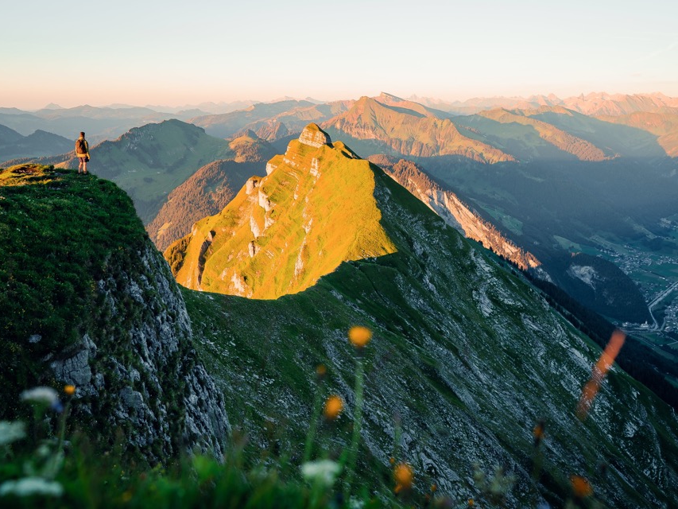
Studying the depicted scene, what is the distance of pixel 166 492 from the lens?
18.1 feet

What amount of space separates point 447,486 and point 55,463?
41.6m

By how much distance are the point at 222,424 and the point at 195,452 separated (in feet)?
17.5

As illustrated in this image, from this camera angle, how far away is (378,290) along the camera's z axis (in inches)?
3075

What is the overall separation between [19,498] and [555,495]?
68.2 m

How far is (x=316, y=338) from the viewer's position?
49967 millimetres

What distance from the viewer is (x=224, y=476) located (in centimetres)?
573

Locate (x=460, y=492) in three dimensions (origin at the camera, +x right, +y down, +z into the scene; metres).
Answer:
(11.94, 23.33, 39.96)

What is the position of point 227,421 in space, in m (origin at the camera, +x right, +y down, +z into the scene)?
(-7.11, 10.74, 26.49)

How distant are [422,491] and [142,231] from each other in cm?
3066

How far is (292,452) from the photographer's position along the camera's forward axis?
28.6 meters

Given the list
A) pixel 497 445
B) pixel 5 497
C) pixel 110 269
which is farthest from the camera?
pixel 497 445

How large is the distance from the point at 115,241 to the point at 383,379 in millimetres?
35383

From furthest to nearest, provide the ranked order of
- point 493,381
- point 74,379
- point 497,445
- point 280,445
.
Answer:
point 493,381 → point 497,445 → point 280,445 → point 74,379

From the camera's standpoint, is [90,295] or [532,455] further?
[532,455]

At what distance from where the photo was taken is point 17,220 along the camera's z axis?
19.8m

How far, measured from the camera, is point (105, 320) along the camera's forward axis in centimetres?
1896

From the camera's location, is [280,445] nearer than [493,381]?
Yes

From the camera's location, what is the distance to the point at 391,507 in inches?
972

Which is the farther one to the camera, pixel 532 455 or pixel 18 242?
pixel 532 455

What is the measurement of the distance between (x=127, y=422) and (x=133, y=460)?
204cm

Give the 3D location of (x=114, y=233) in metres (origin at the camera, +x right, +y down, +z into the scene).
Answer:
(-12.16, -1.13, 22.51)

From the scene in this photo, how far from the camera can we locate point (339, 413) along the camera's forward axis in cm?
3747
